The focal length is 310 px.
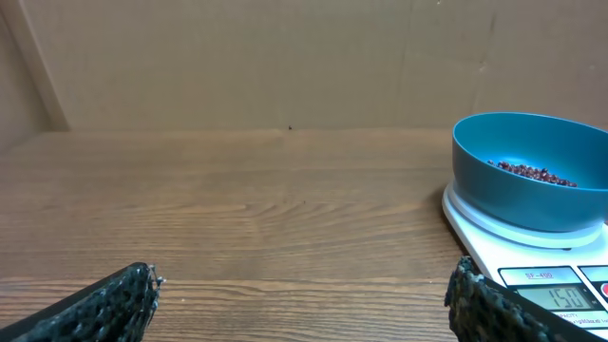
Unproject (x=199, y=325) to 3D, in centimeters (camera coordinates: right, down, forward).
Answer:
(-8.9, 12.8, 25.7)

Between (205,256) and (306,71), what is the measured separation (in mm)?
377

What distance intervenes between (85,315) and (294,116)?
1.832 ft

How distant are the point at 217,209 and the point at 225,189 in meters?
0.045

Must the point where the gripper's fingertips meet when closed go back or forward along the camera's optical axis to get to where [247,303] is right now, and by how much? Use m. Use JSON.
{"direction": "forward", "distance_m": 0.179}

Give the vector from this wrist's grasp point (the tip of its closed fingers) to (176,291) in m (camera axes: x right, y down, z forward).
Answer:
(-0.120, 0.078, 0.192)

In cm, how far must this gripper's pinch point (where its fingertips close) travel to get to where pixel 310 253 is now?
23.5

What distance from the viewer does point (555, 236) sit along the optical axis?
11.17 inches

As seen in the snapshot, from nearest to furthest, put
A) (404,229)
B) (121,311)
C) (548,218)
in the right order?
(121,311)
(548,218)
(404,229)

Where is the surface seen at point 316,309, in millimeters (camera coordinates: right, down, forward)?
(10, 119, 268)

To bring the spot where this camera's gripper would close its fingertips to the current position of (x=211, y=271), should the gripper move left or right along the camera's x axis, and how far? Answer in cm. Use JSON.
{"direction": "left", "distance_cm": 9.2}

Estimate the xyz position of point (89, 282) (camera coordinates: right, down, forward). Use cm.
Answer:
(-20.9, 10.7, 29.7)

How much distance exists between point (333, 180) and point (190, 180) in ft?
0.689

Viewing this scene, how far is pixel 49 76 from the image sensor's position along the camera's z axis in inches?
22.67

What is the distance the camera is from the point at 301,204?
0.397 m

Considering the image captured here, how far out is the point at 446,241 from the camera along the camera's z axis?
1.097 ft

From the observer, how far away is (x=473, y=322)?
0.084 meters

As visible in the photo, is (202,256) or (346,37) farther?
(346,37)

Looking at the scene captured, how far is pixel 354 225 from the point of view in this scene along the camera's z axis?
14.19 inches

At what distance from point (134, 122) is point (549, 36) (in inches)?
30.78

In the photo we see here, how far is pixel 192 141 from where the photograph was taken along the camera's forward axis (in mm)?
573

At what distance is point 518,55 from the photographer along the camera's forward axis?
541 millimetres

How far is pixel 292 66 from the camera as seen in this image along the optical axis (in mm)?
559

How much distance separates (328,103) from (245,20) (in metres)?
0.205

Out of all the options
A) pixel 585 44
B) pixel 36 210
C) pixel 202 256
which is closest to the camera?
pixel 202 256

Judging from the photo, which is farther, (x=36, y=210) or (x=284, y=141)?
(x=284, y=141)
